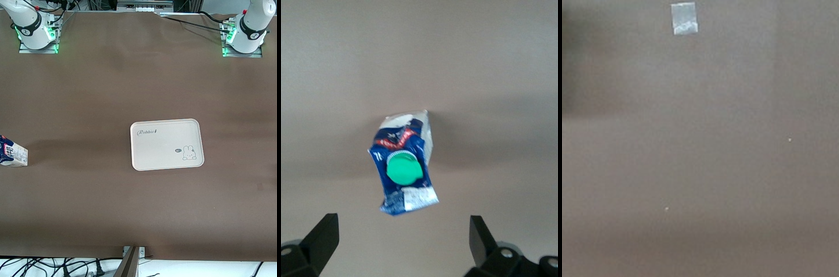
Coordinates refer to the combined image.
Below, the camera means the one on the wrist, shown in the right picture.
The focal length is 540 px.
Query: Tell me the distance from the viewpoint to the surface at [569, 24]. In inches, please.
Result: It's roughly 21.7 in from the lens.
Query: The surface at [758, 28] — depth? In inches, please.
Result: Roughly 21.8 in.
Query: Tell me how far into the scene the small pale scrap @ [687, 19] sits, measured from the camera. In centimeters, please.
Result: Approximately 55.3 cm.
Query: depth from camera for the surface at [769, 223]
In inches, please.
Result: Somewhere near 22.0 in.
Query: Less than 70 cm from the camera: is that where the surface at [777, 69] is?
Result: yes
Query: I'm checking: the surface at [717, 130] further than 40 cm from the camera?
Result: yes
